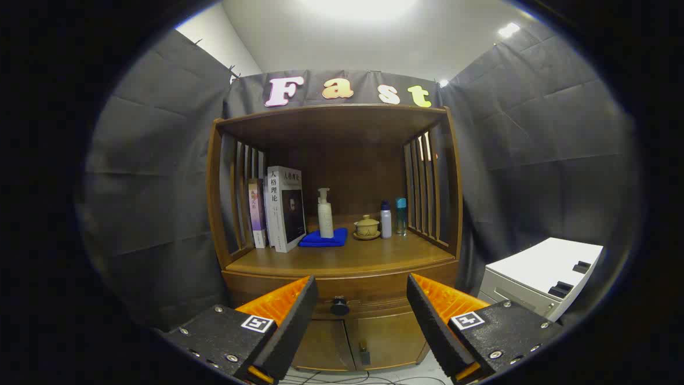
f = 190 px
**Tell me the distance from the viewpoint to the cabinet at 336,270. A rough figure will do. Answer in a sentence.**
Seen from the camera, the cabinet at 336,270 lies at a depth of 37 centimetres.

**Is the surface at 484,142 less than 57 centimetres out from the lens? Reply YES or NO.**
NO

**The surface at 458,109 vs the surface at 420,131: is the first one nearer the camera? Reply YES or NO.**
NO

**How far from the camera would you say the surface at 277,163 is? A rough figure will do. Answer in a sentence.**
The photo places the surface at 277,163 at a depth of 71 centimetres.

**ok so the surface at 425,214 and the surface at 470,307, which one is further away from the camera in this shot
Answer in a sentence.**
Of the two, the surface at 425,214 and the surface at 470,307, the farther is the surface at 425,214.

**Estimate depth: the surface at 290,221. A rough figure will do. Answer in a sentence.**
Seen from the camera, the surface at 290,221 lies at a depth of 54 centimetres.

